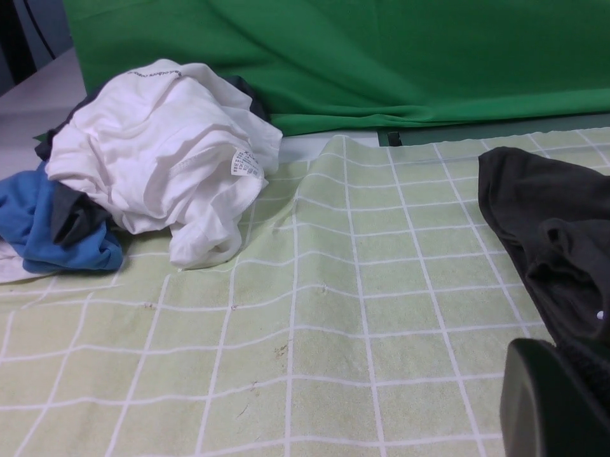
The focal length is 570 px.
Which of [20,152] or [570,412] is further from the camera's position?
[20,152]

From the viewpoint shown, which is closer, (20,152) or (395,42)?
(395,42)

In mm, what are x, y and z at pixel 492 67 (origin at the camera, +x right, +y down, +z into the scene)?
(199, -171, 606)

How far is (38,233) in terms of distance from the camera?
42.9cm

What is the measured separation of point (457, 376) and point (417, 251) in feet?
0.413

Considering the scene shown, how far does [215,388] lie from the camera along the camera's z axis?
32.4 centimetres

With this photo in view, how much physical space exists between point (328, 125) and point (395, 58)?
0.101 m

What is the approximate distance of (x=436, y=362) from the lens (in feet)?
1.070

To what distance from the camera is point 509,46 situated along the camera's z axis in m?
0.594

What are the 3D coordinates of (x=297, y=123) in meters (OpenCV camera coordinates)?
(-0.008, -0.117, 0.642)

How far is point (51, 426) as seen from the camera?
314mm

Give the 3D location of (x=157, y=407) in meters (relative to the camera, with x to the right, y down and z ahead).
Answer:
(-0.081, 0.098, 0.318)

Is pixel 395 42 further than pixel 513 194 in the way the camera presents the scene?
Yes

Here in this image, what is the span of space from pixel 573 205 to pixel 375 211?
0.496 ft

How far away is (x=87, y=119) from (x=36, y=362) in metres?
0.221

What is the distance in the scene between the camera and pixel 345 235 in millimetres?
448

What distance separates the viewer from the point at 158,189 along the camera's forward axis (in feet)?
1.490

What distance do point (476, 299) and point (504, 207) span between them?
0.339ft

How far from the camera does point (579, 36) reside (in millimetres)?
586

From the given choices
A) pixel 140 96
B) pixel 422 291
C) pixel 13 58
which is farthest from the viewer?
pixel 13 58

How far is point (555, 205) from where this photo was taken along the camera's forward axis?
1.398ft

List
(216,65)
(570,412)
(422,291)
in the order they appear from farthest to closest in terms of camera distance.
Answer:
(216,65), (422,291), (570,412)

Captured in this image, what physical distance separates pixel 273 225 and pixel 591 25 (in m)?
0.396
